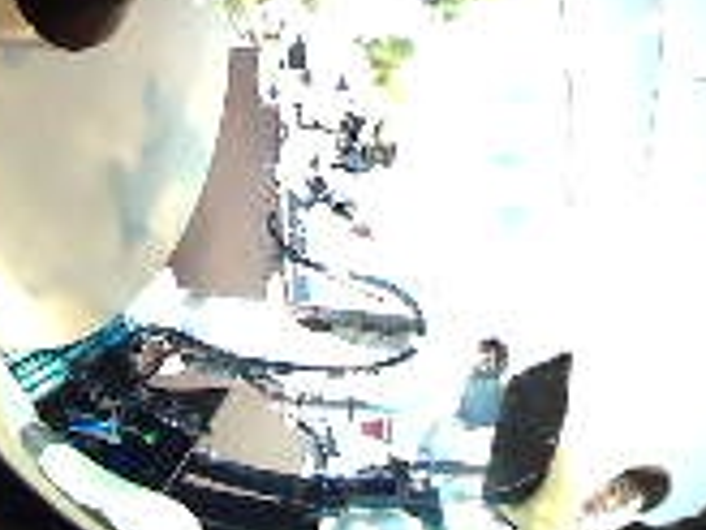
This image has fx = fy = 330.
What's the camera's distance to the spot at column 157, row 208? Tell me briefly.

24 inches.

Does the spot at column 174, row 135 fall at a range of less than 40 inches from the camera?

yes

Would you say the spot at column 376, row 152 lies more than 9 inches from where the camera is?

yes

need distance the spot at column 342, row 144 to the spot at column 165, row 178
Answer in a sentence.

They're about 15 inches apart.

Can you tell how far the spot at column 165, row 178 is from the camera? Answer in a sentence.

The spot at column 165, row 178 sits about 24 inches away.

How far away does the spot at column 342, row 144 sit from the point where this was shot? Answer in a sentence.

Its depth is about 18 inches.

